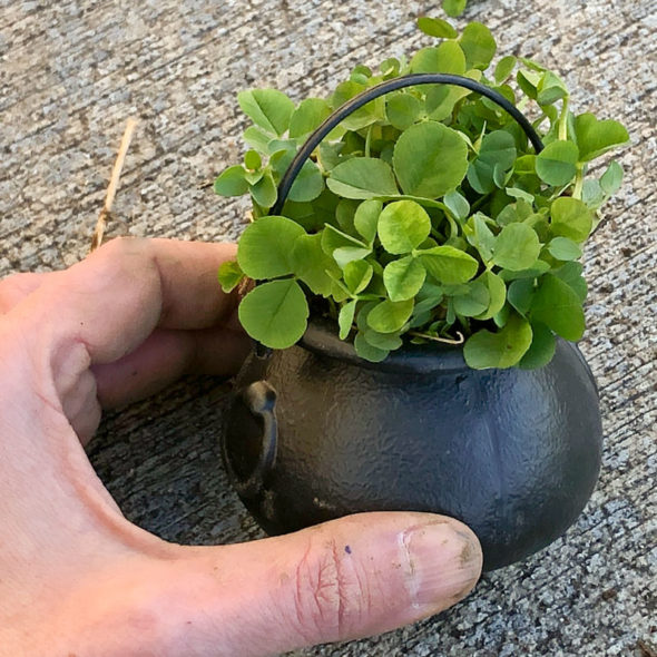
Query: what length is the dry straw piece
In cm, please.
Result: Around 3.8 cm long.
Query: how big is the small black pot at <417, 439> lengthwise
In cm, please.
Result: 7.5 cm end to end.
Query: width check, the clover plant vs 4 cm: is it wider
Result: Yes
Query: depth from camera for the curved wire handle at <381, 91>
In cm, please.
Result: Estimated at 24.4 cm.
Query: Tell me how far into the scene the small black pot at <417, 439> sits, measured from the camera. In cm, please.
Result: Looks like 26.1 cm.
